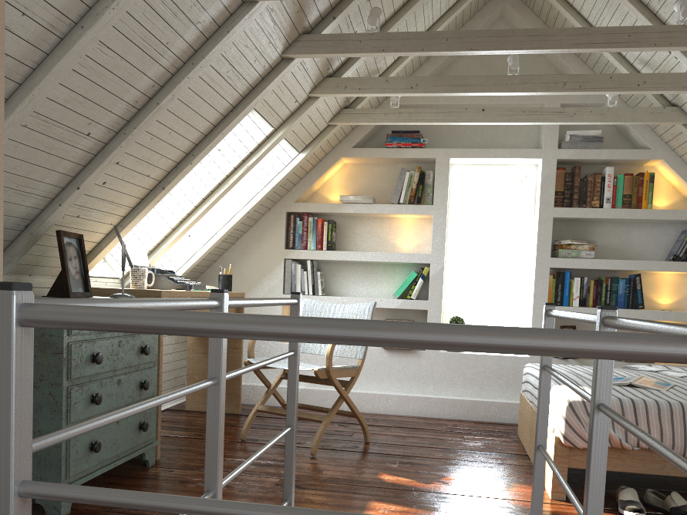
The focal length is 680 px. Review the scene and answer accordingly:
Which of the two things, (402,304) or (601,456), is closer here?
(601,456)

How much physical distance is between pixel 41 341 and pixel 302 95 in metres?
1.98

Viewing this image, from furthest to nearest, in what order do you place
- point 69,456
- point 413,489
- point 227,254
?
point 227,254 → point 413,489 → point 69,456

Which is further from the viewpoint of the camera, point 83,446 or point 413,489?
point 413,489

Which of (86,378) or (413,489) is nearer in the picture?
(86,378)

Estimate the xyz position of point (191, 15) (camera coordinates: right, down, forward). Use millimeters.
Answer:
(-522, -823, 2429)

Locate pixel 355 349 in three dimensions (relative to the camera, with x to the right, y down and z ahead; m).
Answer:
(0.06, 0.51, 3.74)

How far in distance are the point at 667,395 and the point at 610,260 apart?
184 cm

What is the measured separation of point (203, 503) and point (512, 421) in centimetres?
420

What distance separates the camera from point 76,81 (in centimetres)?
224

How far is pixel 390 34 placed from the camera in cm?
308

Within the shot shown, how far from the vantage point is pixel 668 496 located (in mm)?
2648

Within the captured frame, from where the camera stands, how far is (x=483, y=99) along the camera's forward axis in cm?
473

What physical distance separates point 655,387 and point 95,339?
2.38 metres

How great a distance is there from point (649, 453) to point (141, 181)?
8.15 ft

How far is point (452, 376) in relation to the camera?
4.65m

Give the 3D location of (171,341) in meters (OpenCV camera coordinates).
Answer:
(-1.19, 0.58, 4.61)

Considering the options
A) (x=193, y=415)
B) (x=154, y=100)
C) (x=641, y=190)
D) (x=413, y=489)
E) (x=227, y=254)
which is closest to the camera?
(x=154, y=100)

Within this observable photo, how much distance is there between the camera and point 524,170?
15.9ft

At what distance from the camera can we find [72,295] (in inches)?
102

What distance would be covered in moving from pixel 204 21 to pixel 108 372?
135cm

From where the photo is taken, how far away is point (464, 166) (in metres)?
4.93

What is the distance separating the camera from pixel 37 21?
1927 millimetres
